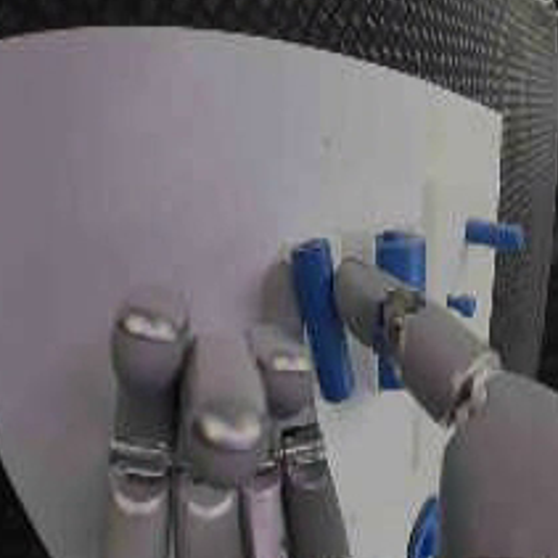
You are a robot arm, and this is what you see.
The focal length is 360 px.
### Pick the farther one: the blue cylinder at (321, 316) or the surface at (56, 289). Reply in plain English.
Of the blue cylinder at (321, 316) and the surface at (56, 289), the one farther from the camera is the blue cylinder at (321, 316).

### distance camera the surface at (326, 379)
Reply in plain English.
The surface at (326, 379) appears at a camera distance of 152 mm.

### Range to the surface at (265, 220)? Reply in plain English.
The distance from the camera to the surface at (265, 220) is 139 mm.

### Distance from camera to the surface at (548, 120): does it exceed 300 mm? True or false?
true

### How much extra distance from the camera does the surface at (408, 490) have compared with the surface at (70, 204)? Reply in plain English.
The depth gap between the surface at (70, 204) and the farther surface at (408, 490) is 150 mm.

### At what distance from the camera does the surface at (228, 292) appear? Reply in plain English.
The surface at (228, 292) is at a depth of 132 mm.

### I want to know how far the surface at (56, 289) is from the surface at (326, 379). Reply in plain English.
Measured in 3D, the distance from the surface at (56, 289) to the surface at (326, 379) is 109 mm.

